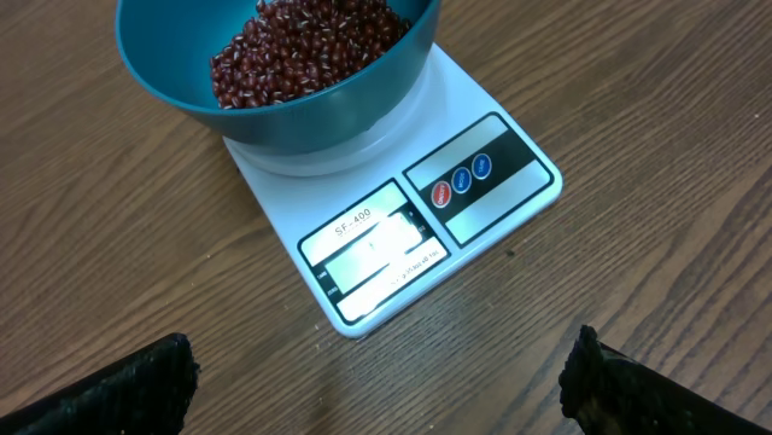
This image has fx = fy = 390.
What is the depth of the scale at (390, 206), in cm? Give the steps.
Physical size ≈ 15.2 cm
Edge pixels: (284, 244), (502, 109)
Apparent size = √((502 - 284)² + (244 - 109)²) = 256 px
Distance = focal length · physical size / apparent size = 390 · 15.2 / 256 = 23.2 cm
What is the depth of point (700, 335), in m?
0.194
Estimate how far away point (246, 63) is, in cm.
23.3
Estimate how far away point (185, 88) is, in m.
0.218
